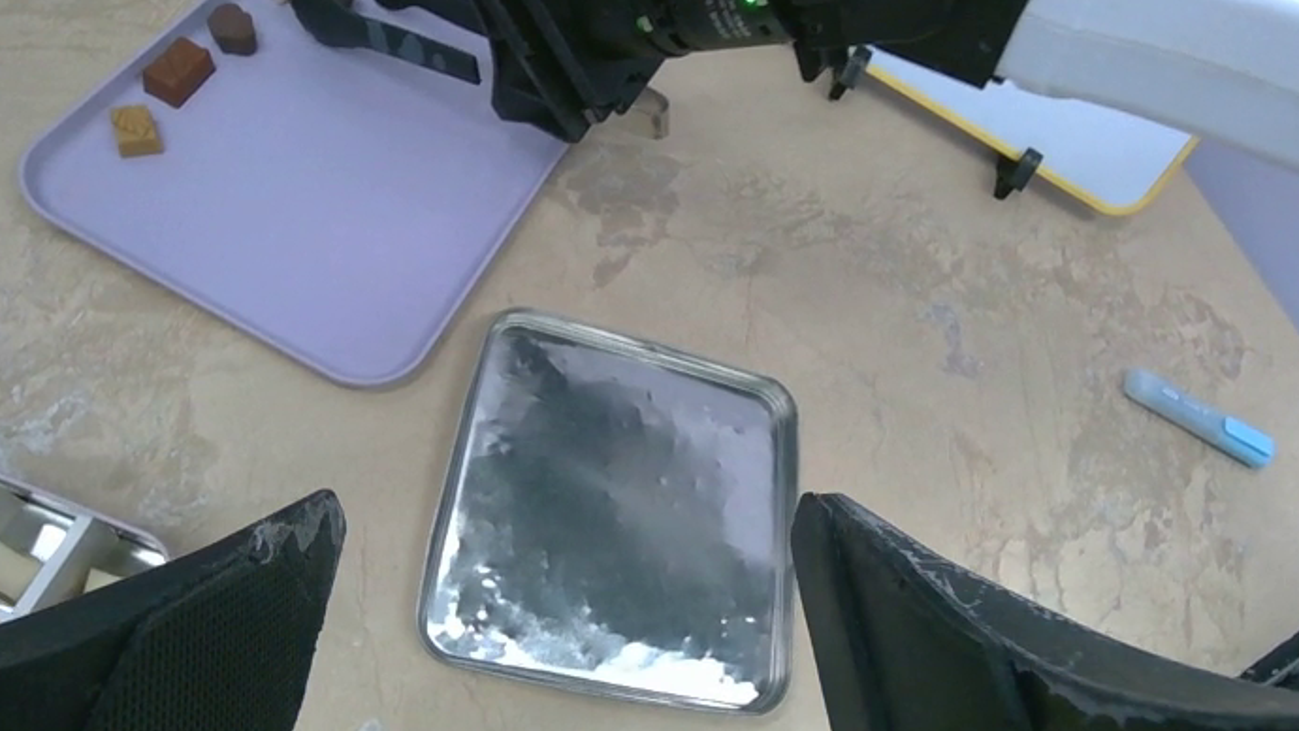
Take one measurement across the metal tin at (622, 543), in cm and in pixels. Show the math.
Real size ~ 19.0 cm
Edges: (591, 692), (664, 347)
Size in pixels = sqrt((664 - 591)**2 + (692 - 347)**2) = 353 px
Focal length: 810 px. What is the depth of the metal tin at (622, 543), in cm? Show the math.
Distance = focal length * real size / size in pixels = 810 * 19.0 / 353 = 43.6 cm
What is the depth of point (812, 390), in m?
0.495
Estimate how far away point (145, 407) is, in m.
0.377
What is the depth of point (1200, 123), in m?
0.251
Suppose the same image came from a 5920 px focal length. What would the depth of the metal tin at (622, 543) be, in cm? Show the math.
Distance = focal length * real size / size in pixels = 5920 * 19.0 / 353 = 318.6 cm
